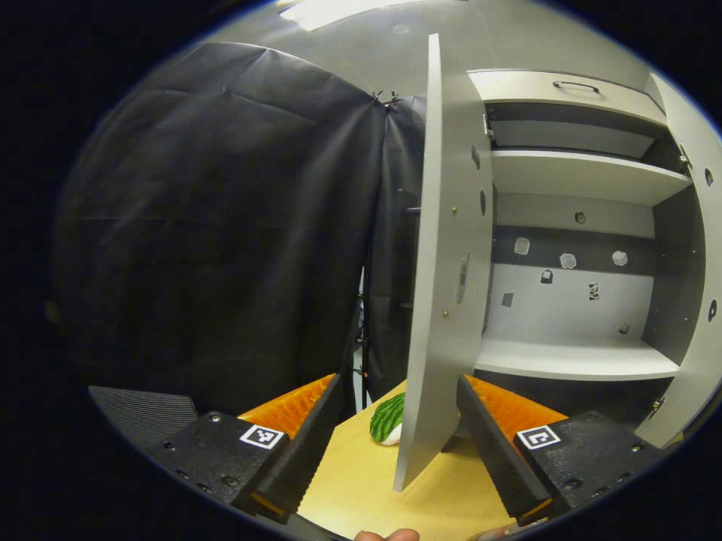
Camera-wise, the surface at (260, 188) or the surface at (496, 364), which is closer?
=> the surface at (496, 364)
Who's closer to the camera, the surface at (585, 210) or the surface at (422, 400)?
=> the surface at (422, 400)
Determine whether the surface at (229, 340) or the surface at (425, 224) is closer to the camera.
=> the surface at (425, 224)
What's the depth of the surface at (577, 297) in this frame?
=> about 16.5 inches
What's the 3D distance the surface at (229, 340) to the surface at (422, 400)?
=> about 19.8 inches
